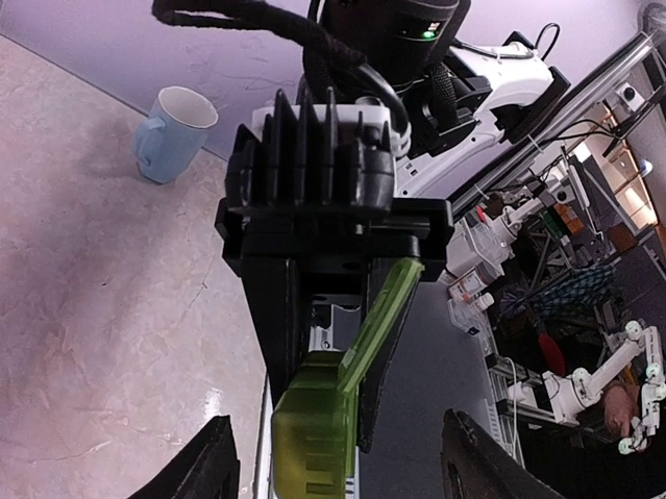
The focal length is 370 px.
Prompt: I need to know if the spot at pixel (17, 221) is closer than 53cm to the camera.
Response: Yes.

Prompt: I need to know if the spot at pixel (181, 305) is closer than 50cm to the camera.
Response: Yes.

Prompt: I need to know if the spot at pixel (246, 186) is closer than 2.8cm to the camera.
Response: No.

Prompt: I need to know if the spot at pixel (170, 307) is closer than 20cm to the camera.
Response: No.

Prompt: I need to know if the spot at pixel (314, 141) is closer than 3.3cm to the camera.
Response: No.

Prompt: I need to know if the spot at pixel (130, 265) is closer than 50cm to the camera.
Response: Yes.

